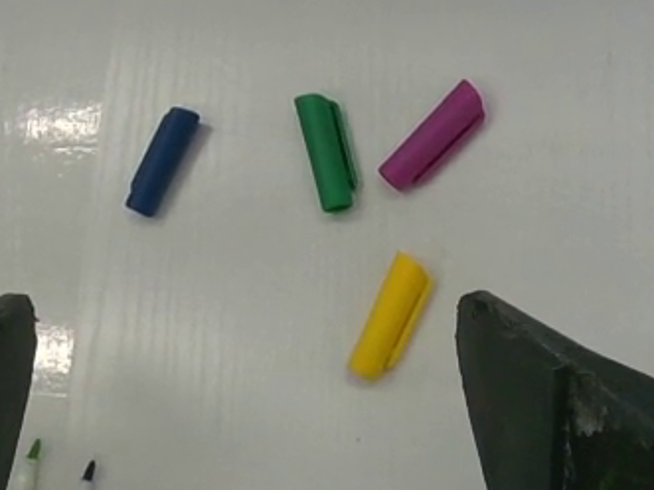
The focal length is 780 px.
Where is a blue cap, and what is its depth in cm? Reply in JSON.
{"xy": [178, 127], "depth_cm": 28.2}
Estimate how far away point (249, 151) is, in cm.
28.3
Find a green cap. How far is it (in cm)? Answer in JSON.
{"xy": [323, 123], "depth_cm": 26.8}
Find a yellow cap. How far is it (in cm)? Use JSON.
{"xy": [406, 287], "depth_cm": 25.0}
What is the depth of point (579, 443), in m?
0.095
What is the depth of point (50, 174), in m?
0.303
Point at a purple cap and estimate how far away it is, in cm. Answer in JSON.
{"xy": [441, 133], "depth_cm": 25.6}
